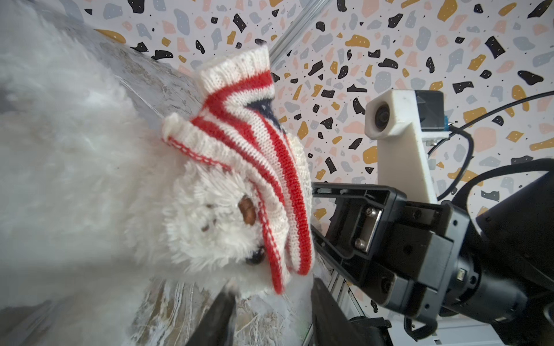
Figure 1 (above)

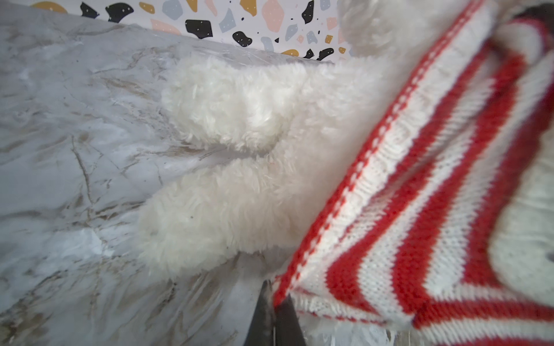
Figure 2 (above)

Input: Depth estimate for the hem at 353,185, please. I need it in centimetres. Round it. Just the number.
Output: 7
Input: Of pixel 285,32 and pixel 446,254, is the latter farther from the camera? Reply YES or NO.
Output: NO
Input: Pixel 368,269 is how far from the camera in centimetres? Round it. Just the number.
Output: 8
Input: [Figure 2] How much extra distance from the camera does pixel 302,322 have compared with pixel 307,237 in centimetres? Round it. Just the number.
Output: 10
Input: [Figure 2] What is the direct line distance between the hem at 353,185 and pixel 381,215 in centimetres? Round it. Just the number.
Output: 2
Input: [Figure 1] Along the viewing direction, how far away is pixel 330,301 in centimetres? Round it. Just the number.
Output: 8
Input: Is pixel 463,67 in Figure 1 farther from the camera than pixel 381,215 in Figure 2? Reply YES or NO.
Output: YES
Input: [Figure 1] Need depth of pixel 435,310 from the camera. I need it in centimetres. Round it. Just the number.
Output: 11
